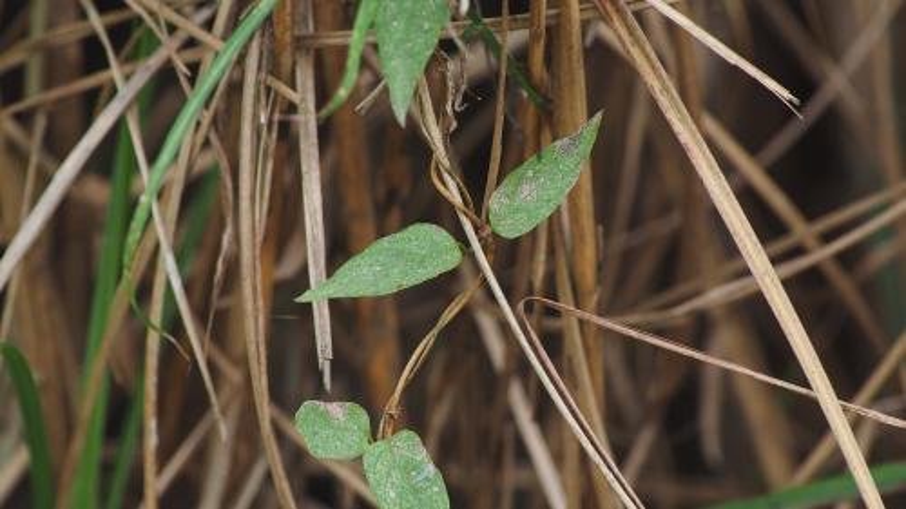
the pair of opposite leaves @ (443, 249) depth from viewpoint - 549 millimeters
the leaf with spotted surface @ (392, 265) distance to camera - 545 millimeters
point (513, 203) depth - 563 millimeters
